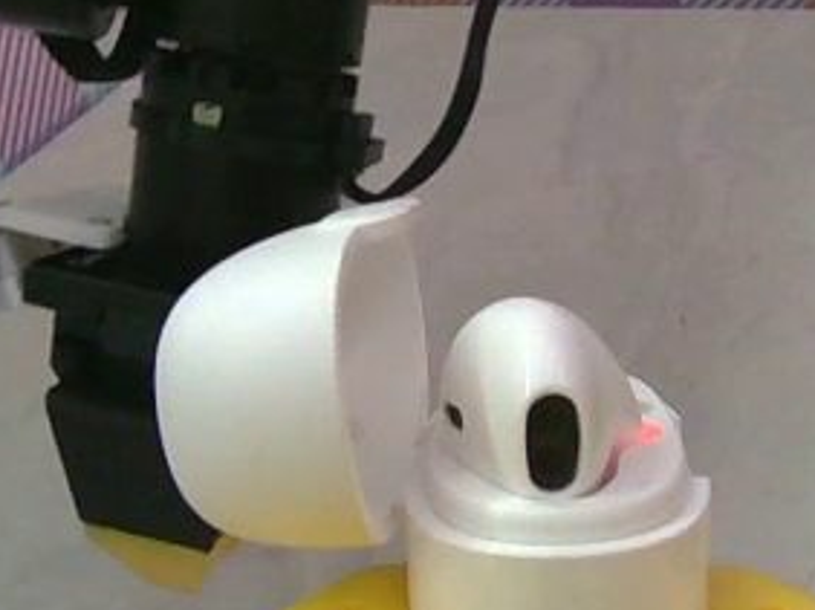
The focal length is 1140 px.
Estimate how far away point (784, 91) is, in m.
0.642
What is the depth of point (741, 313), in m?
0.490
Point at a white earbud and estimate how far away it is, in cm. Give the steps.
Location: (536, 403)
Opposite edges: (455, 345), (611, 455)
Apparent size = √((611 - 455)² + (455 - 345)²) = 191 px
Physical size ≈ 1.2 cm
Distance from the camera = focal length × physical size / apparent size = 1140 × 1.2 / 191 = 7.2 cm
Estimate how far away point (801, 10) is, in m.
0.785
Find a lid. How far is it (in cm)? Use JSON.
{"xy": [293, 371], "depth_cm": 6.7}
